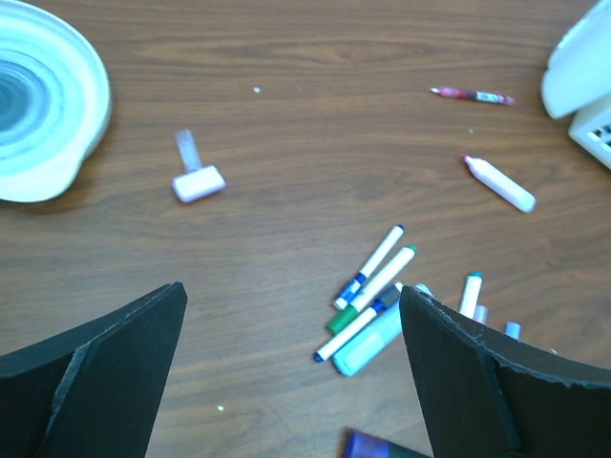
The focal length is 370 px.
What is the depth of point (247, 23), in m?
0.418
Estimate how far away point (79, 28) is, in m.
0.362
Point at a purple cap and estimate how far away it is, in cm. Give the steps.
Position in the image: (359, 444)
Edge pixels: (346, 444), (389, 444)
Span in pixels = 389 - 346 = 43 px
True span ≈ 3.7 cm
Distance = focal length · true span / span in pixels = 370 · 3.7 / 43 = 31.8 cm
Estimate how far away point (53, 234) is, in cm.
30.3
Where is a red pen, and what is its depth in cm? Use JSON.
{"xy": [451, 93], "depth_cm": 46.5}
